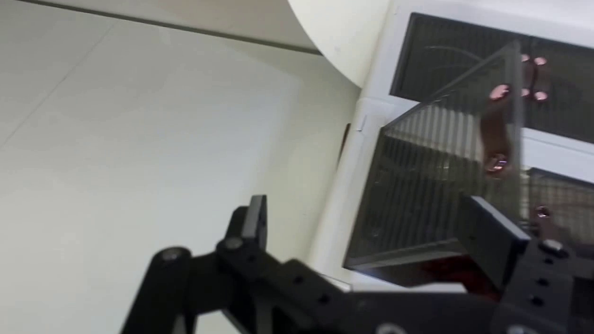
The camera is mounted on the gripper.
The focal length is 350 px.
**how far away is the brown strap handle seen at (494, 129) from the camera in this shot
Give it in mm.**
267mm

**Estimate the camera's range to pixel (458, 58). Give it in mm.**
583mm

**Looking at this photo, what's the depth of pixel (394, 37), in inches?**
23.4in

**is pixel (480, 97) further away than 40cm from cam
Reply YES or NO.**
NO

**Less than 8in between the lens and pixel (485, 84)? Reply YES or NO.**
NO

